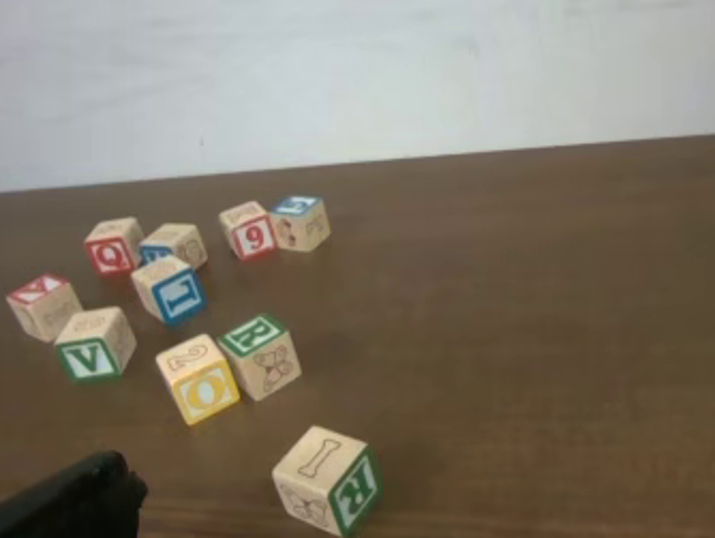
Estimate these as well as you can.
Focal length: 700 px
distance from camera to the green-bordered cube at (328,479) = 0.28 m
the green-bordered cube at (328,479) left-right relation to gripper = left
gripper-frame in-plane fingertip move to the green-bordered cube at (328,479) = left by 0.06 m and down by 0.14 m
